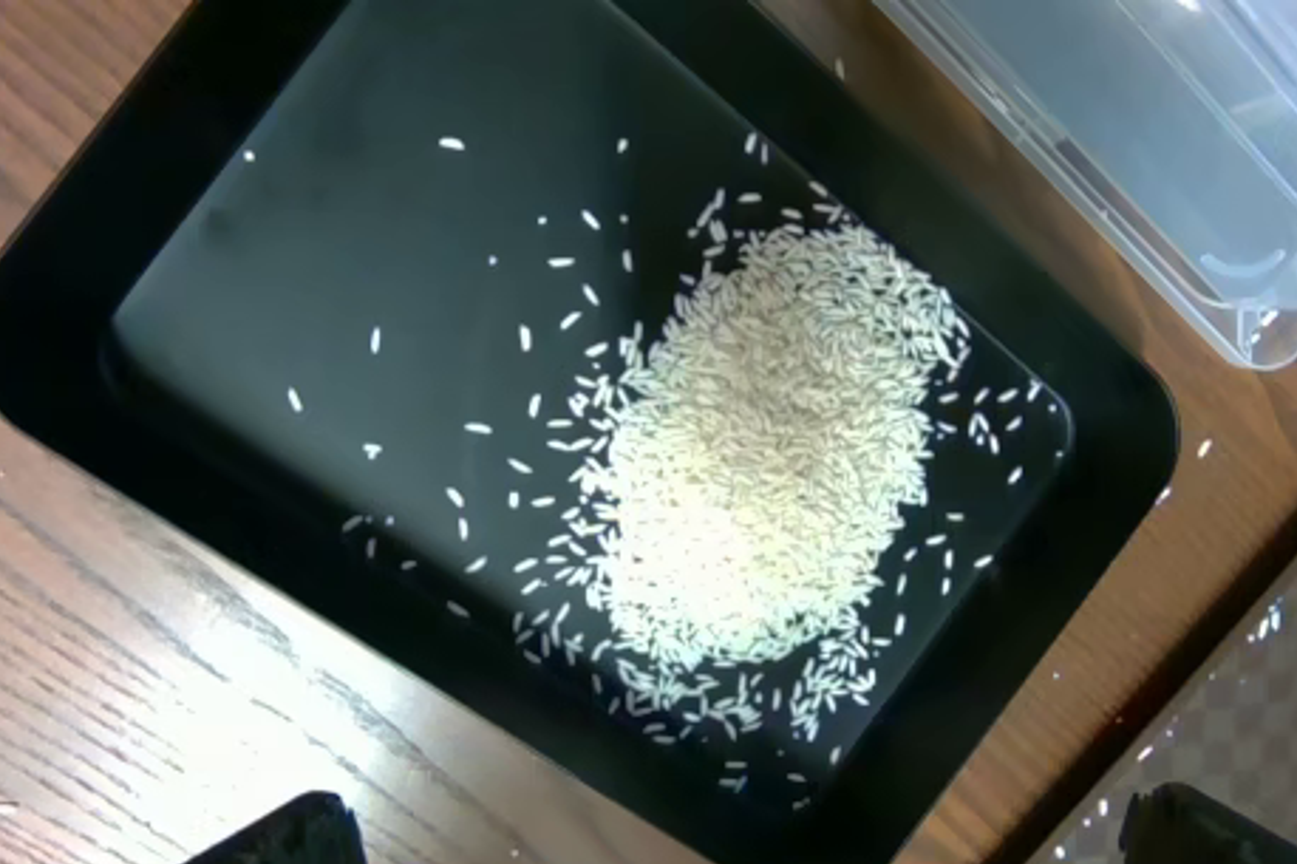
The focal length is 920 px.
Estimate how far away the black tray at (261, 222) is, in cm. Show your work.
True size ≈ 27.5 cm
Edge pixels: (149, 69), (1054, 635)
Size in the image = sqrt((1054 - 149)^2 + (635 - 69)^2) = 1067 px
Depth = focal length * true size / size in the image = 920 * 27.5 / 1067 = 23.7 cm
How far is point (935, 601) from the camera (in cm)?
30.3
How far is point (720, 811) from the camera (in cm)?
29.2
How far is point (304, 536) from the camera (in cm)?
25.8
